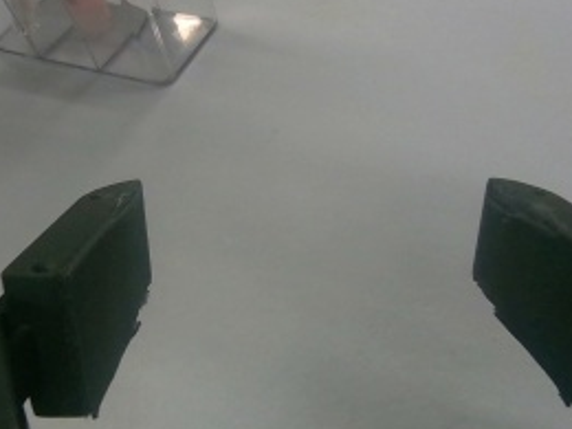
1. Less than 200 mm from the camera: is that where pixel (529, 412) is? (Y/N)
Y.
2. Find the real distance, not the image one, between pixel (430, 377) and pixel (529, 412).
About 29 mm.
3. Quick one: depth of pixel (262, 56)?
246 mm, roughly.
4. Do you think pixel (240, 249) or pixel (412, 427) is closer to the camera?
Should be pixel (412, 427).
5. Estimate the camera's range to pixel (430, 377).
150 mm or so.
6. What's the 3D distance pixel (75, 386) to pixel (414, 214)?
About 141 mm, straight-line.
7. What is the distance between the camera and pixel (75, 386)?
Close to 71 mm.
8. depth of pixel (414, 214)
About 184 mm.
